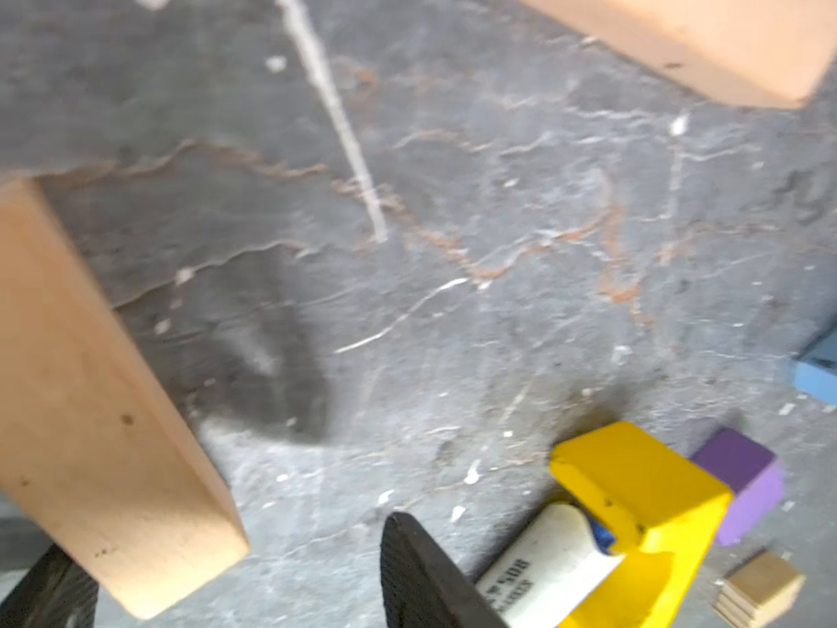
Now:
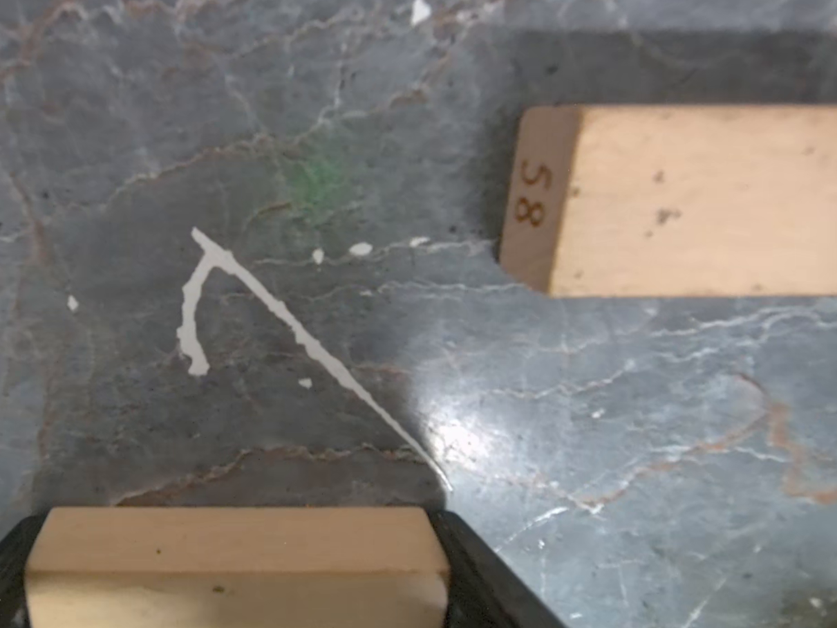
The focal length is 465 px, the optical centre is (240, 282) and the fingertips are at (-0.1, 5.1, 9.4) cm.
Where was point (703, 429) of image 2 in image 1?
[571, 218]
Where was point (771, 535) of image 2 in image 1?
[580, 328]
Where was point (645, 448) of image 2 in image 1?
[532, 228]
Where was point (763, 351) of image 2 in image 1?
[625, 151]
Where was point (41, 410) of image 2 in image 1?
out of view
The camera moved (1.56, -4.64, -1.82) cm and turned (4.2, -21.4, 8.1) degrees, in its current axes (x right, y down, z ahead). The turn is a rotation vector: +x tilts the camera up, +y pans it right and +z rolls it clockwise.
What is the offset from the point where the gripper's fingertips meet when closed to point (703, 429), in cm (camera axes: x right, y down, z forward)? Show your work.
Same point in image 1: (571, 218)
Lens distortion: small
Corrected for the turn = (571, 218) rotated by (-4.2, 21.4, -8.1) degrees = (922, 148)
Disparity in y = 148 − 429 = -281 px
Pixels from centre = 148 − 282 = -134 px
Depth = (focal length × move down − pixels from centre × move ahead) / disparity = (465 × (-4.64) − (-134) × (-1.82)) / (-281) = (-2157.6 − 243.88) / (-281) = -2401.48 / (-281) = 8.5 cm
Right of the camera ≈ 8.5 cm
Down from the camera ≈ 2.5 cm
From the fingertips = (right, down, depth) − fingertips = (8.5, 2.5, 8.5) − (-0.1, 5.1, 9.4) = (8.6, -2.6, -0.9) cm
Between the fingers? no
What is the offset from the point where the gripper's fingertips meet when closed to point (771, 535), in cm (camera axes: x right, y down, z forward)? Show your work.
Same point in image 1: (580, 328)
Lens distortion: small
Corrected for the turn = (580, 328) rotated by (-4.2, 21.4, -8.1) degrees = (986, 305)
Disparity in y = 305 − 535 = -230 px
Pixels from centre = 305 − 282 = 23 px
Depth = (focal length × move down − pixels from centre × move ahead) / disparity = (465 × (-4.64) − 23 × (-1.82)) / (-230) = (-2157.6 − (-41.86)) / (-230) = -2115.74 / (-230) = 9.2 cm
Right of the camera ≈ 10.6 cm
Down from the camera ≈ 4.7 cm
From the fingertips = (right, down, depth) − fingertips = (10.6, 4.7, 9.2) − (-0.1, 5.1, 9.4) = (10.7, -0.4, -0.2) cm
Between the fingers? no
